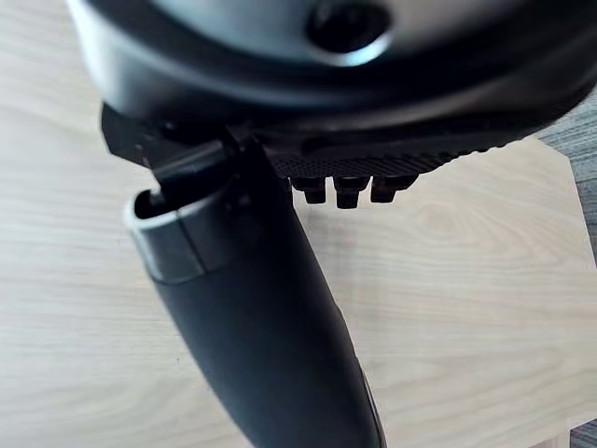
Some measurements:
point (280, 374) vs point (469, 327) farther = point (469, 327)
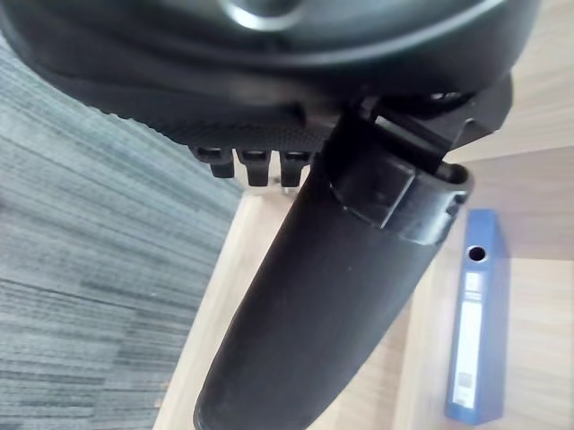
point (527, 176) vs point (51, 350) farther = point (51, 350)
